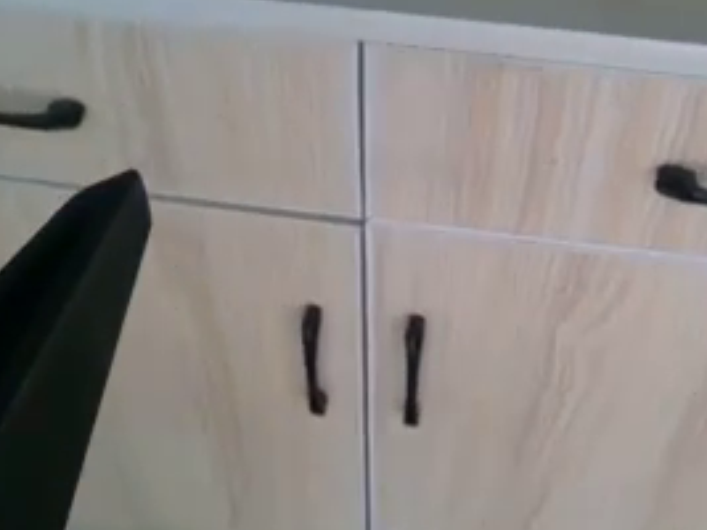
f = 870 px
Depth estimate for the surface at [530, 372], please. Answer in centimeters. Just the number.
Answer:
65
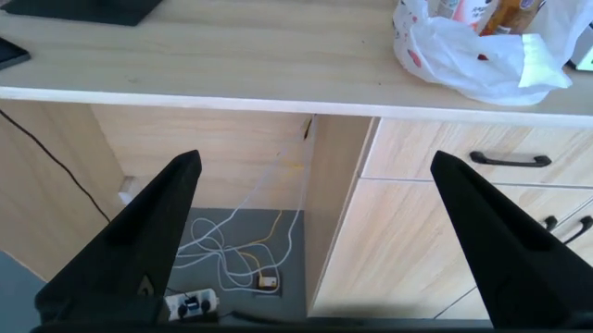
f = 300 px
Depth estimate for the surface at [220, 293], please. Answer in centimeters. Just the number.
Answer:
116
